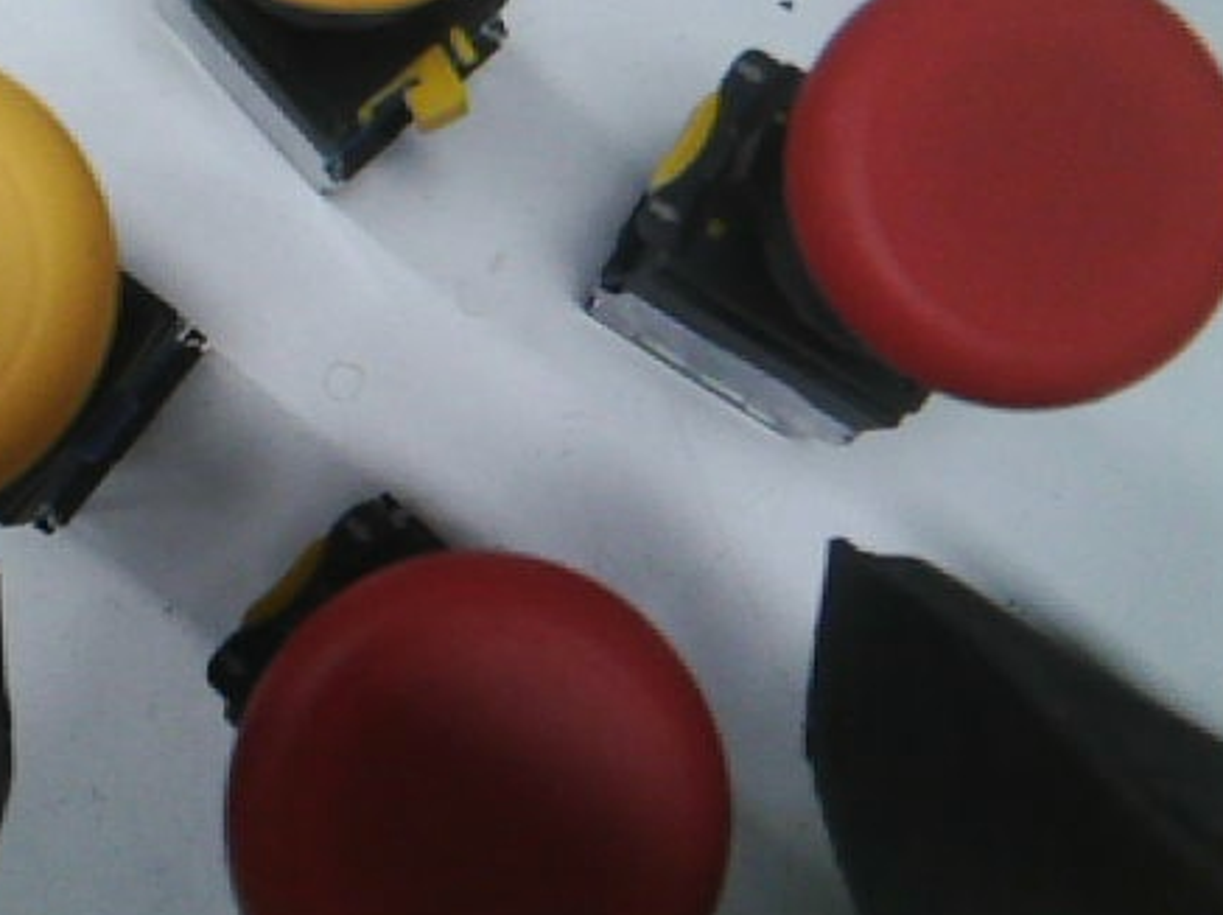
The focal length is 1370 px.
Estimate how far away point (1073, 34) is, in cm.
11.3
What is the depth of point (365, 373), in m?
0.181
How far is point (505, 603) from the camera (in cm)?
10.4
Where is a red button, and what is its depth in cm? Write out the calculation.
Position in the image: (477, 801)
Opposite edges: (228, 810), (729, 810)
Span in pixels = 729 − 228 = 501 px
True span ≈ 3.8 cm
Depth = focal length × true span / span in pixels = 1370 × 3.8 / 501 = 10.4 cm
